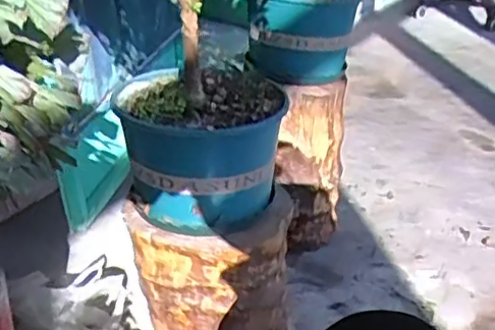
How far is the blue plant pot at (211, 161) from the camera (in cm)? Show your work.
Edges: (113, 107), (288, 107)
Physical size ≈ 21.7 cm
Size in pixels = 288 - 113 = 175 px
Focal length ≈ 630 px
Depth = focal length · physical size / size in pixels = 630 · 21.7 / 175 = 78.1 cm
